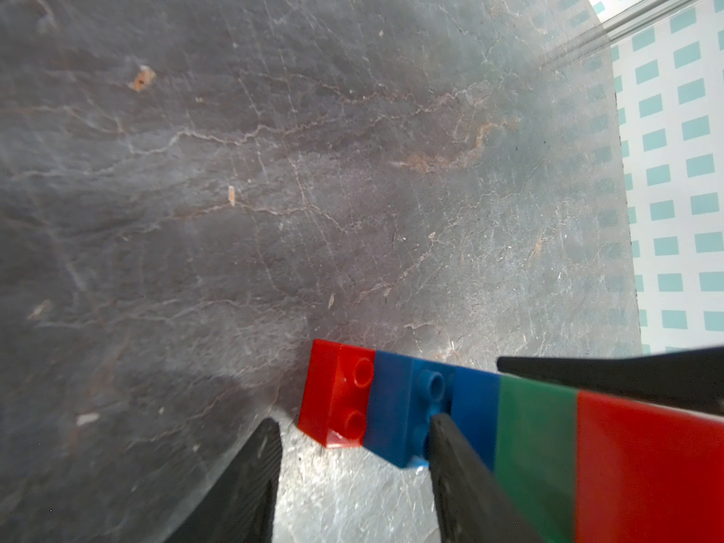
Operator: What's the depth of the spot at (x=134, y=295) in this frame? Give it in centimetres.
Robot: 8.3 centimetres
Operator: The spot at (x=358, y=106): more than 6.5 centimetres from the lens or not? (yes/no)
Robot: yes
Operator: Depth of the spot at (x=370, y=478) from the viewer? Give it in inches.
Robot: 5.3 inches
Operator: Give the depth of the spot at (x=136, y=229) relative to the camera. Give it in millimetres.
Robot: 84 millimetres
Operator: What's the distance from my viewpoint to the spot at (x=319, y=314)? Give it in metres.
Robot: 0.123 metres
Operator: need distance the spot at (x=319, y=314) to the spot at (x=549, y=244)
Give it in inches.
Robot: 10.2 inches
